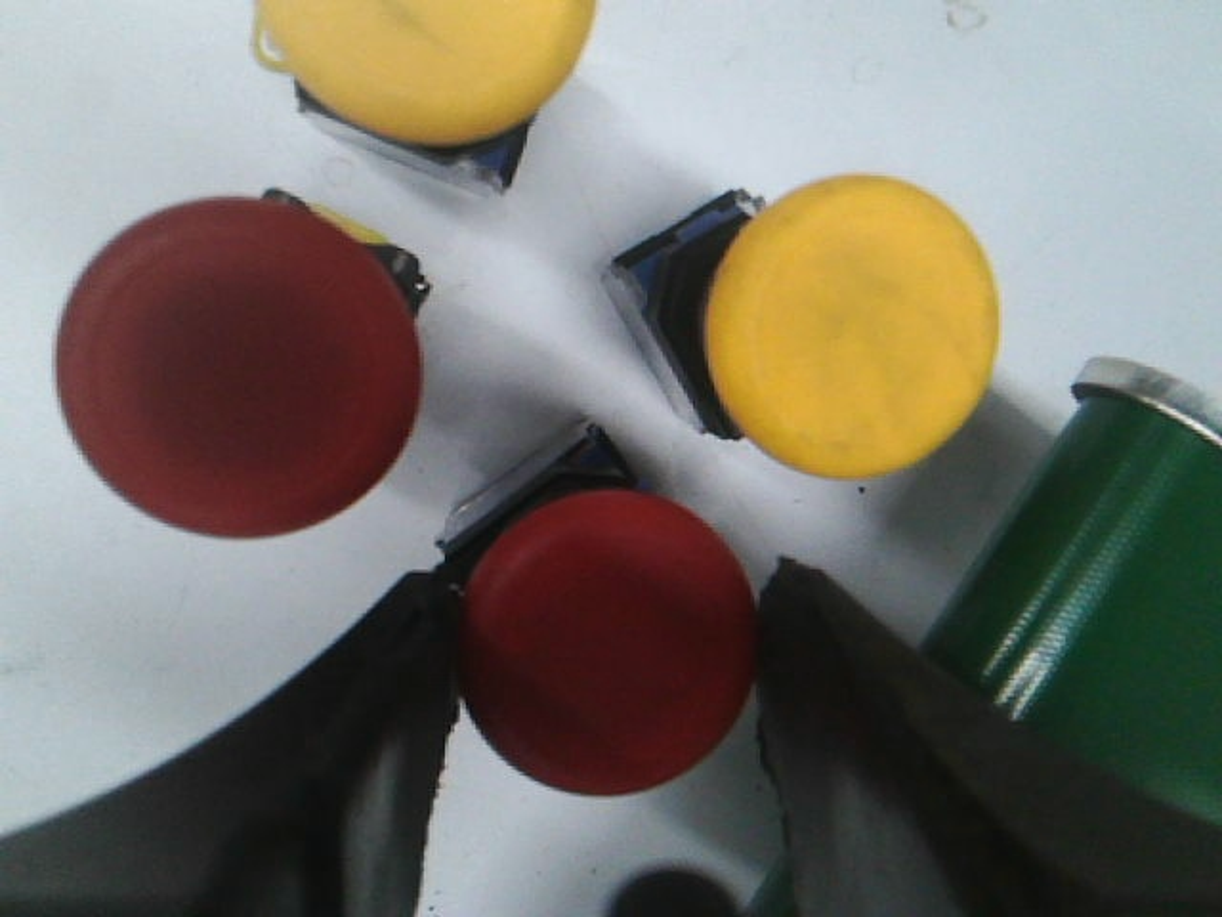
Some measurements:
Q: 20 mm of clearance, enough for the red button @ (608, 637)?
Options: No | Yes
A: No
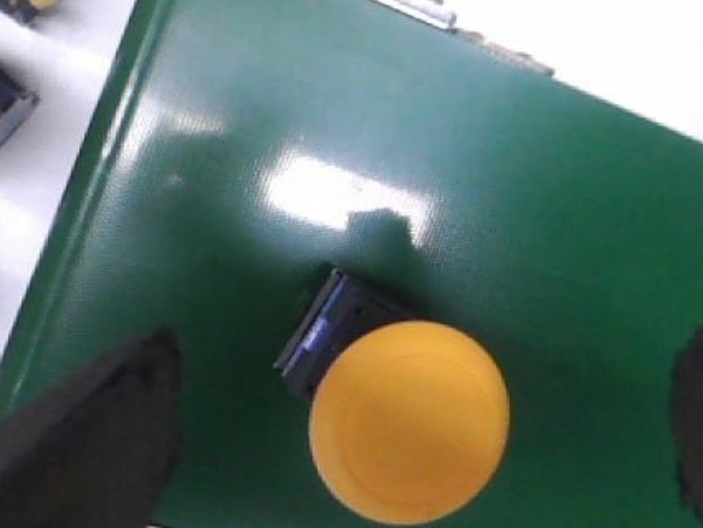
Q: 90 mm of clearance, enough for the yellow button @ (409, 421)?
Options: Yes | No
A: Yes
